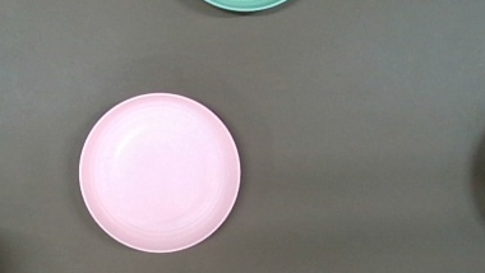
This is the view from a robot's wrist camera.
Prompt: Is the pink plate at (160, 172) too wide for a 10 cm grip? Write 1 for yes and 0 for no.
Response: 1

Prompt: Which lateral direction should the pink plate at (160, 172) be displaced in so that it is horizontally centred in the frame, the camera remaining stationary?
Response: right

